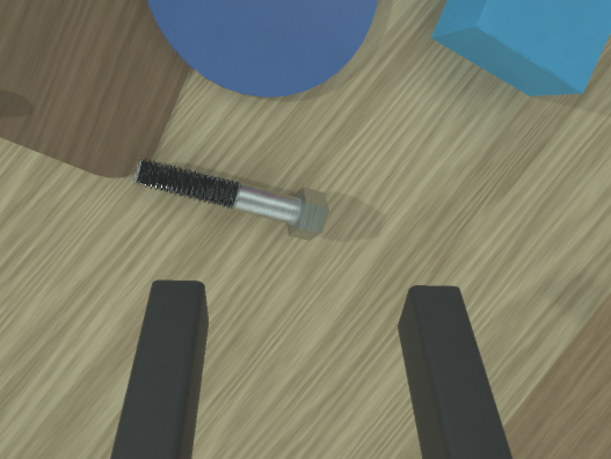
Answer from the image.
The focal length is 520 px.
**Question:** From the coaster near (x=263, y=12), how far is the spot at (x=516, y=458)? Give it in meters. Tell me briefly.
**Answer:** The estimated distance from the spot at (x=516, y=458) to the coaster near (x=263, y=12) is 1.454 m.

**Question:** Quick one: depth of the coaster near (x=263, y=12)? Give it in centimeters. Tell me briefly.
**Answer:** The coaster near (x=263, y=12) sits 20.5 cm from the camera.

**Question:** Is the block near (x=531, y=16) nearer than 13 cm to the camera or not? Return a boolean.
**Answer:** False

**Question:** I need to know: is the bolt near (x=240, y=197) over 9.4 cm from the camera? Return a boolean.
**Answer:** True

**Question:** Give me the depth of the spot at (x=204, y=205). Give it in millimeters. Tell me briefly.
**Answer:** Measured from the camera, the spot at (x=204, y=205) is 218 mm away.

